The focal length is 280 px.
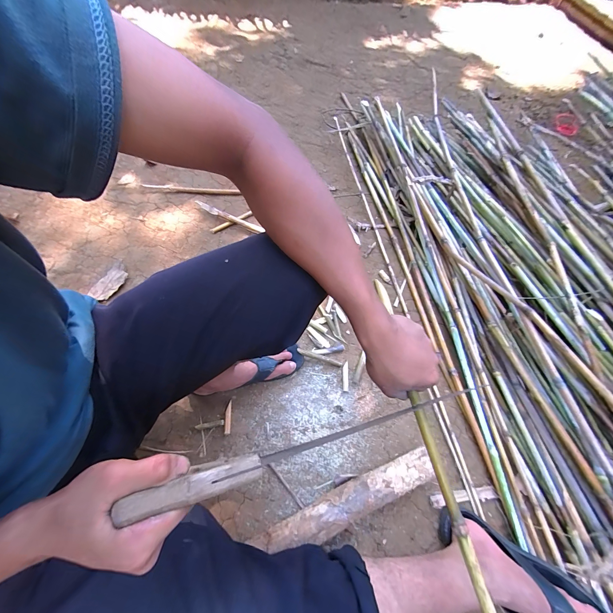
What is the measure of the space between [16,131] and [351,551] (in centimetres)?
62.7

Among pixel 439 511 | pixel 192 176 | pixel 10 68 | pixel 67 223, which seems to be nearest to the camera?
pixel 10 68

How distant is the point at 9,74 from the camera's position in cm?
13.3

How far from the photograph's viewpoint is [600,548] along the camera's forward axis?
52.1cm

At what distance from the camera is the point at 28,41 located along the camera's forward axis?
0.432 feet

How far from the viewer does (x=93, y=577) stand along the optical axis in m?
0.31

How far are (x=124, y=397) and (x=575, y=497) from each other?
871 mm

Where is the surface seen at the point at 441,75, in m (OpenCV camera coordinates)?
(0.787, -1.348, 1.614)

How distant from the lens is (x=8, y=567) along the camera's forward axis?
0.678 ft

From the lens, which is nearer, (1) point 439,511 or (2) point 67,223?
(1) point 439,511

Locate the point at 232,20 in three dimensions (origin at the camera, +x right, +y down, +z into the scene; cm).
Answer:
(-49.8, -191.7, 185.1)

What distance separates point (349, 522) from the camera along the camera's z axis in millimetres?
526

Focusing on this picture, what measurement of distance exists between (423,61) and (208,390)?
6.846 ft

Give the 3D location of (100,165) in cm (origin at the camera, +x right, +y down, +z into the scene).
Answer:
(-13.2, -9.1, 17.8)

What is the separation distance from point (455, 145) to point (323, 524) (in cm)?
119.5

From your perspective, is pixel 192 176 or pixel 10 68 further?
pixel 192 176

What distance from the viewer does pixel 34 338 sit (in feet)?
0.75

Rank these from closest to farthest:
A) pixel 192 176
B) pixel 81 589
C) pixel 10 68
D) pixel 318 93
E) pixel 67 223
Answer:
pixel 10 68 < pixel 81 589 < pixel 67 223 < pixel 192 176 < pixel 318 93

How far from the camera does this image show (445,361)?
74.0cm

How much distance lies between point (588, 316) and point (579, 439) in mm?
287

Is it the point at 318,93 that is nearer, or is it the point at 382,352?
the point at 382,352

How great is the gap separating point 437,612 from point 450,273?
2.392 ft

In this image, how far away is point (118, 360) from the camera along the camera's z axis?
0.38 metres
